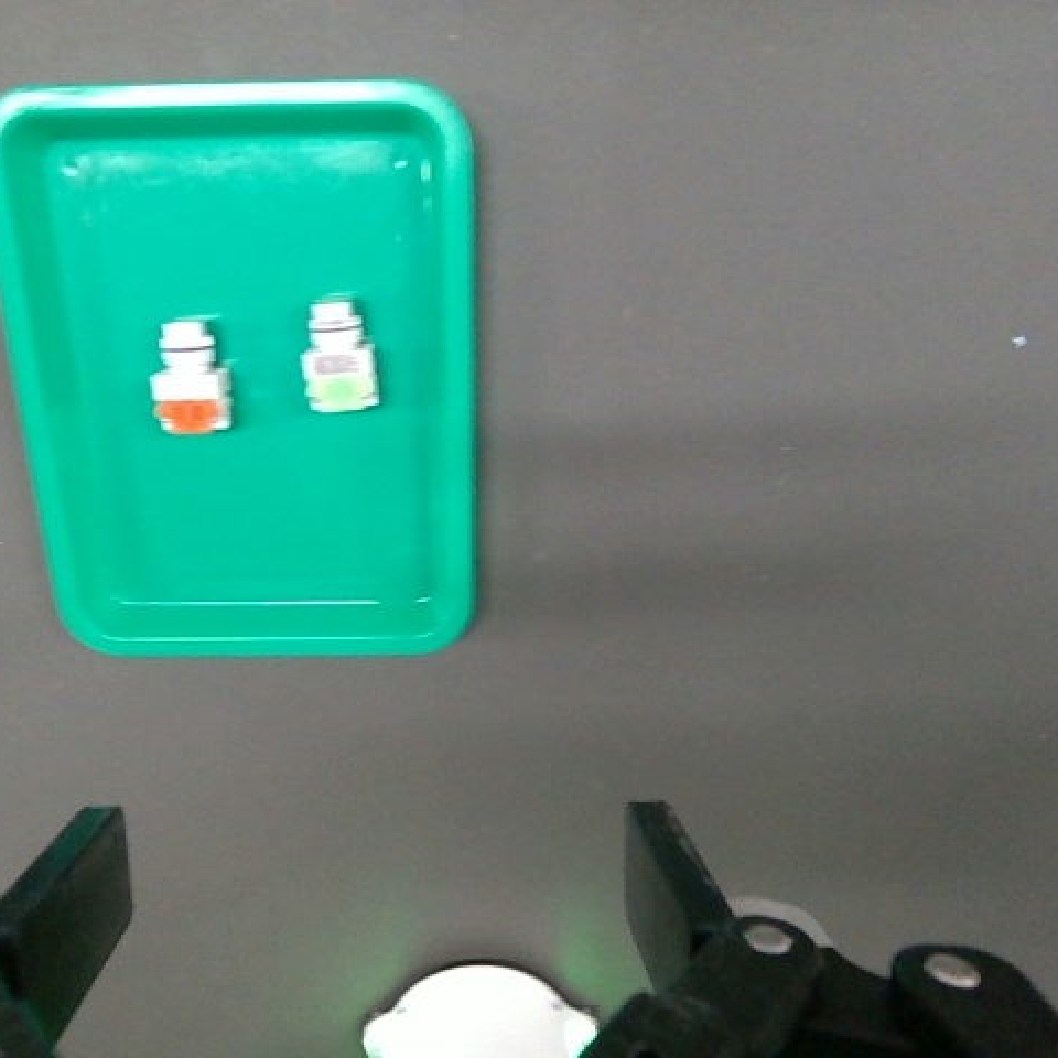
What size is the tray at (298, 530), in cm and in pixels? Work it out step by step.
Real size ≈ 33.1 cm
Edges: (224, 85), (227, 654)
Apparent size = √((227 − 224)² + (654 − 85)²) = 569 px
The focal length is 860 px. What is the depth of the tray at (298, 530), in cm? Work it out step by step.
Depth = focal length × real size / apparent size = 860 × 33.1 / 569 = 50.0 cm
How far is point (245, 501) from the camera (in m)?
0.545
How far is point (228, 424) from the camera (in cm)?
50.9
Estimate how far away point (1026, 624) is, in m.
0.567
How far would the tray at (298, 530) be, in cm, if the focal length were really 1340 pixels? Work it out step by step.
Depth = focal length × real size / apparent size = 1340 × 33.1 / 569 = 78.0 cm
